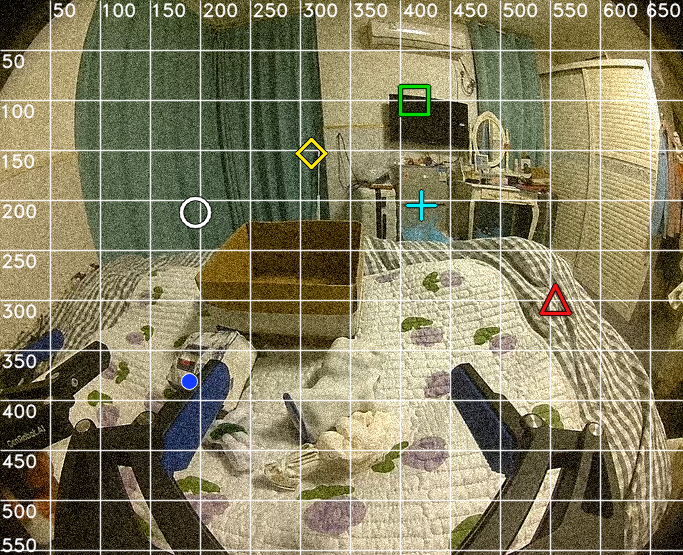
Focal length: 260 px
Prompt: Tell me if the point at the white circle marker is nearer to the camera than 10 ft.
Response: yes

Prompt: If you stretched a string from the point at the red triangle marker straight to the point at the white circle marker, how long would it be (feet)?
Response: 6.2

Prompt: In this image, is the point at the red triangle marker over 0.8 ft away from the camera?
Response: yes

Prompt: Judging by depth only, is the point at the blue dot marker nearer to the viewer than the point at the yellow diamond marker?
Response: yes

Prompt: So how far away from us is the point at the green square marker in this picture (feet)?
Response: 5.5

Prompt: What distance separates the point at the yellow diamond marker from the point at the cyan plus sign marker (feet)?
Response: 3.3

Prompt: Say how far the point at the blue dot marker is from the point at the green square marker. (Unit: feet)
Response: 7.5

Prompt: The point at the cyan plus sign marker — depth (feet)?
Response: 5.9

